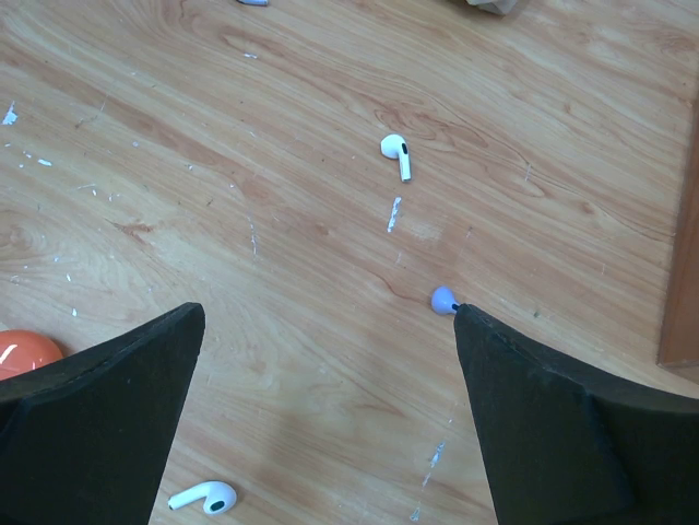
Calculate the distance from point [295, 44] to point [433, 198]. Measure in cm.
15.4 centimeters
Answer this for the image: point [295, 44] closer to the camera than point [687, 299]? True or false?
false
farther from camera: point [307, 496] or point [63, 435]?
point [307, 496]
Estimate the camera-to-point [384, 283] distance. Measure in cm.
25.8 centimeters
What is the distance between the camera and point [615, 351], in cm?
25.9 centimeters
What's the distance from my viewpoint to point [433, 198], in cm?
28.0 centimeters
